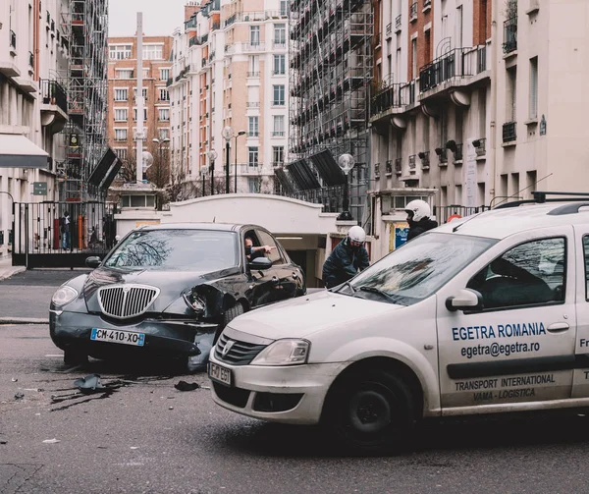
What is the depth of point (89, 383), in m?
10.156
